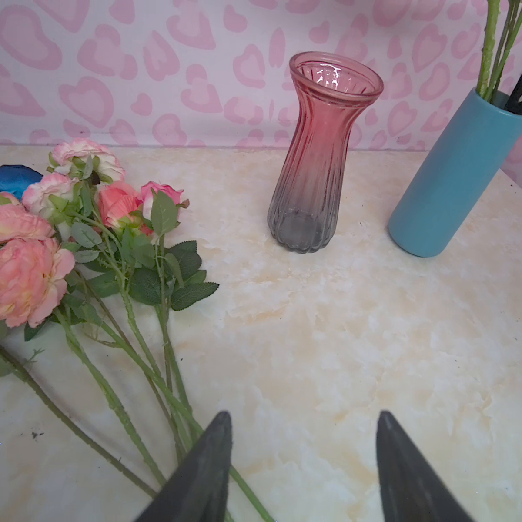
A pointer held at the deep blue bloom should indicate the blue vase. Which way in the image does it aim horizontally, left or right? right
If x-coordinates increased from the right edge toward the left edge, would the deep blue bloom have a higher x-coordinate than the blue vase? yes
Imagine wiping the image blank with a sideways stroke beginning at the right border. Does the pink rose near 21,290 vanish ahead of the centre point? no
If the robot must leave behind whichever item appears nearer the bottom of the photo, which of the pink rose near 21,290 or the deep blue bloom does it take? the deep blue bloom
